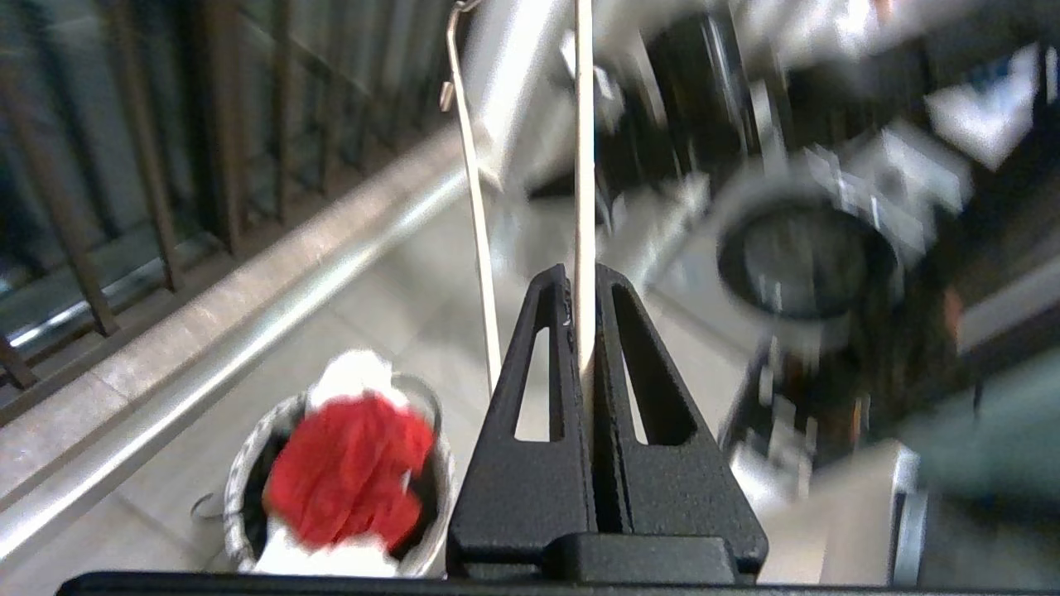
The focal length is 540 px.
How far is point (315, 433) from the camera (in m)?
0.906
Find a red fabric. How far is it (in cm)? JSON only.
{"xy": [336, 493], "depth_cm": 84.2}
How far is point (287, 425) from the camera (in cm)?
95.4
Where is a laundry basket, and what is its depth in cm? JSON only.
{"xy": [244, 487], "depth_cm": 88.5}
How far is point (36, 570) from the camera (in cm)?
94.1
